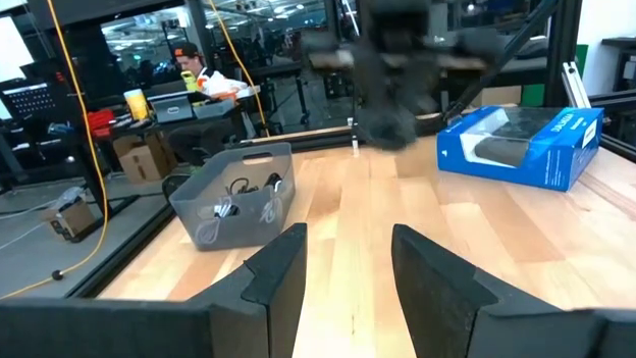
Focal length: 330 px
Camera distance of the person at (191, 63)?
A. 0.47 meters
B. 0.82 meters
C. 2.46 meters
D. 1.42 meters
C
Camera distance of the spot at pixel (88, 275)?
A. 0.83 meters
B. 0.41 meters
B
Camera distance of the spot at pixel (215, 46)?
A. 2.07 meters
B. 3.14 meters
B
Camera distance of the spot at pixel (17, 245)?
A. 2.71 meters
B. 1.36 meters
A
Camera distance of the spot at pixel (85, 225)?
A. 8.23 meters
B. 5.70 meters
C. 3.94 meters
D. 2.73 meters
D
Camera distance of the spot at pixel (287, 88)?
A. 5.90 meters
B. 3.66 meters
B
